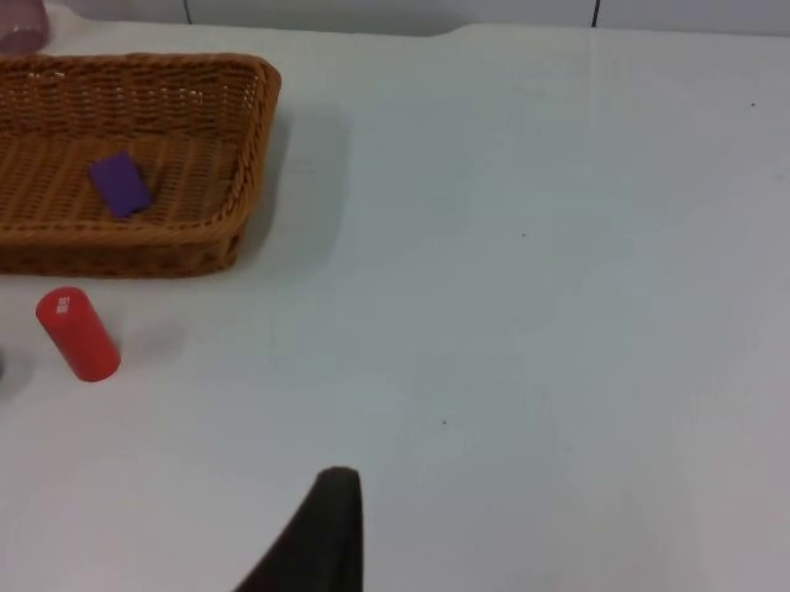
**pos of the red cylinder relative to cam, x right, y down, z forward, in centimetres**
(-18.4, -0.1, 42.7)

